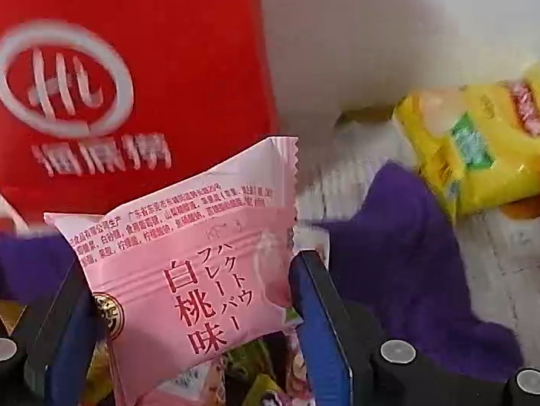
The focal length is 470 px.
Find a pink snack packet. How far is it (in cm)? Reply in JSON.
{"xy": [187, 266], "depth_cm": 10.2}
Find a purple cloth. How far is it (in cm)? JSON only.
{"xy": [395, 260], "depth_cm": 27.5}
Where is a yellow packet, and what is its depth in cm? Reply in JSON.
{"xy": [480, 142], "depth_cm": 29.3}
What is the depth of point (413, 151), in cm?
34.0
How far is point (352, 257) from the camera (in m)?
0.287
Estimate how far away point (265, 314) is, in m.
0.105
